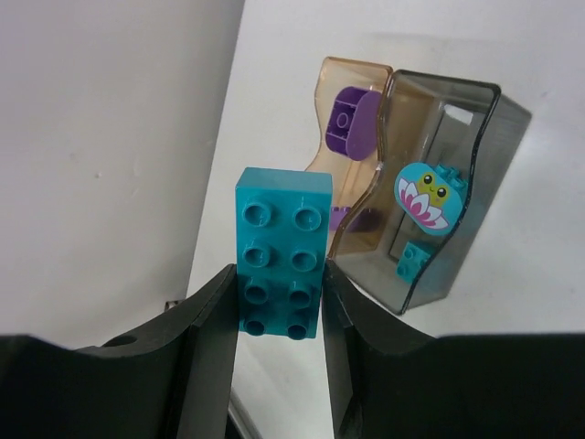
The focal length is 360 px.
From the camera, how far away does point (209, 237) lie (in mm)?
634

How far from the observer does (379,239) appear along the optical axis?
33.8 centimetres

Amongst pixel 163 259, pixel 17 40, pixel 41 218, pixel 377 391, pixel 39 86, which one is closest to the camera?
pixel 377 391

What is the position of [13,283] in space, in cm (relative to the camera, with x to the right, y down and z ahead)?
(-47.1, 10.4, 59.9)

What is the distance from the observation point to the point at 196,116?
0.67 metres

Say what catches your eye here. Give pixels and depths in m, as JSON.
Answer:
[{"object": "grey box", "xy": [489, 174], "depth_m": 0.250}, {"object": "long teal brick", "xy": [281, 229], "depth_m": 0.121}]

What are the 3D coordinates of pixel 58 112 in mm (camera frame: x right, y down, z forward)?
(-358, -167, 542)

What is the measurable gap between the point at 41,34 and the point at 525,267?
63.7 cm

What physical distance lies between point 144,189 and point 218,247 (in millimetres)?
191

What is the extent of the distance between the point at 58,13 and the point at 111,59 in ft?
0.27

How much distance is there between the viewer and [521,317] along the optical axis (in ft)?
0.81

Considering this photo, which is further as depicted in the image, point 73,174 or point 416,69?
point 73,174

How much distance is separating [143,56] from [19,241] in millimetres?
362

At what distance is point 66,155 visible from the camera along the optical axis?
1.873ft

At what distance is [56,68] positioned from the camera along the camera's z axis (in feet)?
1.70

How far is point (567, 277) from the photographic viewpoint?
0.23 m

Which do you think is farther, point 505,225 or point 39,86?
point 39,86

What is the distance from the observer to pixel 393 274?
307mm
